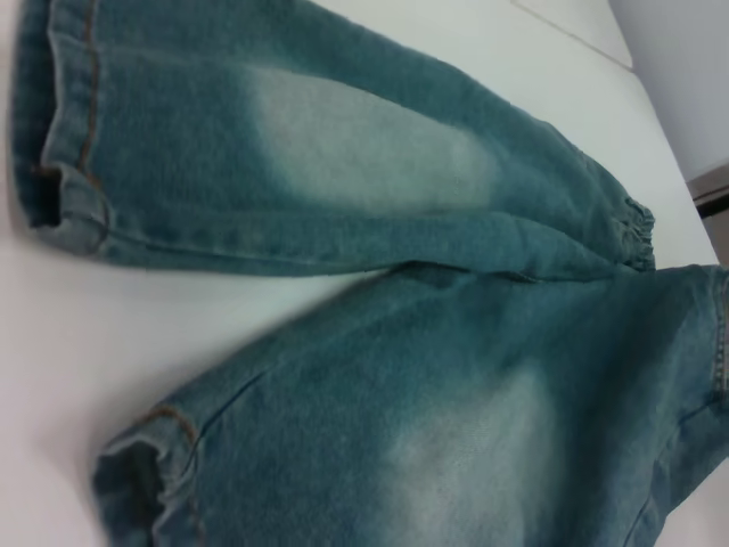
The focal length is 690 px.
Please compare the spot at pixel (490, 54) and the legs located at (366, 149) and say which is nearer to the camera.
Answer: The legs located at (366, 149)
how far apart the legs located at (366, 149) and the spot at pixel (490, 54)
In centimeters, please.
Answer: 26.1 centimeters
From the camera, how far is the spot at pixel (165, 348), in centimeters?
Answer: 24.6 centimeters
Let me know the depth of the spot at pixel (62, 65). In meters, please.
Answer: 0.248 meters
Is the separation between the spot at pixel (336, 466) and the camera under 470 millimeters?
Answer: Yes
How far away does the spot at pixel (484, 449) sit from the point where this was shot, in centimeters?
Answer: 34.9 centimeters
